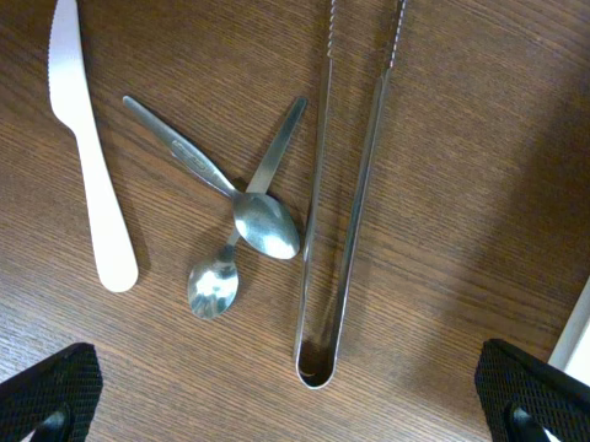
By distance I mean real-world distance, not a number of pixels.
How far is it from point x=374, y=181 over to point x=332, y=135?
Around 3.6 cm.
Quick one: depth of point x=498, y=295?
It's about 23.5 cm away.
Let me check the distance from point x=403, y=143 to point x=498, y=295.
The distance is about 10.6 cm.
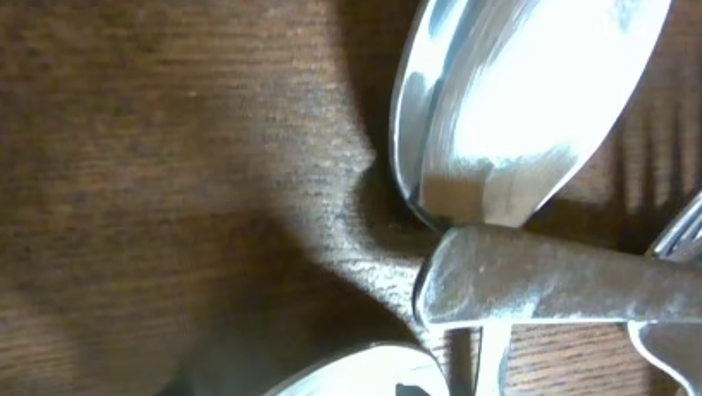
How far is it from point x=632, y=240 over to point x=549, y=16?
Around 6.0 cm.
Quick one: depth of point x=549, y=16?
It's about 7.9 cm away.
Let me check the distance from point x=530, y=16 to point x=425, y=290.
The distance is about 4.1 cm.
